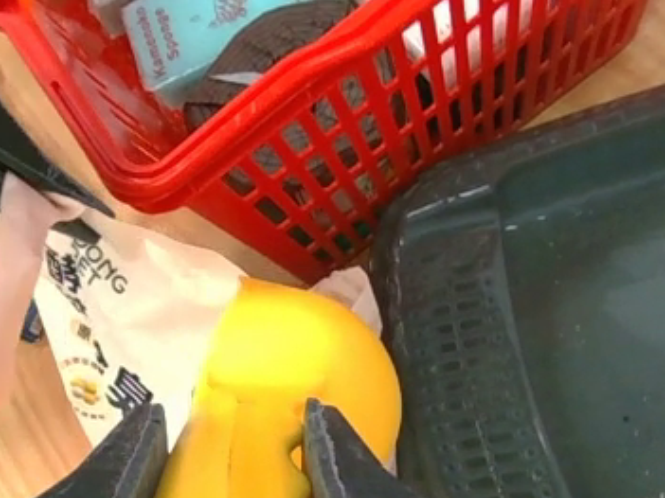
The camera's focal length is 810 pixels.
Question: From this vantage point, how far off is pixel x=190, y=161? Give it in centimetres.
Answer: 30.1 centimetres

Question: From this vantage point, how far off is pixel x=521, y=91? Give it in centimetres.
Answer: 48.2 centimetres

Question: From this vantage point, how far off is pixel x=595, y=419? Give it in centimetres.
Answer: 46.2 centimetres

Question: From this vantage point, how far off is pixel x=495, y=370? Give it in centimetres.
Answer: 41.9 centimetres

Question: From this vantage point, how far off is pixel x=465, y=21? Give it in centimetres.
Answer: 37.3 centimetres

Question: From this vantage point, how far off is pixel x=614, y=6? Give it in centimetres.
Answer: 47.1 centimetres

